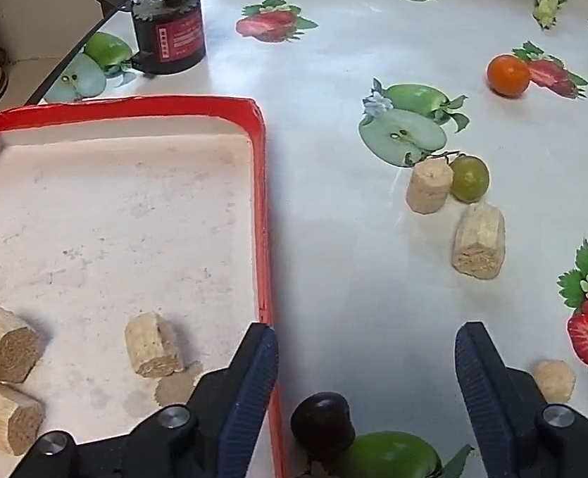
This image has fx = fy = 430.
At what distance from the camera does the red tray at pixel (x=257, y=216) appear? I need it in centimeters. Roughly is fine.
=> 23 cm.
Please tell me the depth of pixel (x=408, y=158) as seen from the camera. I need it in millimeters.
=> 274 mm.
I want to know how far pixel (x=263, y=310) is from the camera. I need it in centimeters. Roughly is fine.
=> 20 cm.
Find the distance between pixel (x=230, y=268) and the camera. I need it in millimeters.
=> 229 mm.
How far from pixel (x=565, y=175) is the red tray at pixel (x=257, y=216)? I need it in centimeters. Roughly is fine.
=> 22 cm.
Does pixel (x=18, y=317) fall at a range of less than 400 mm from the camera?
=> Yes.
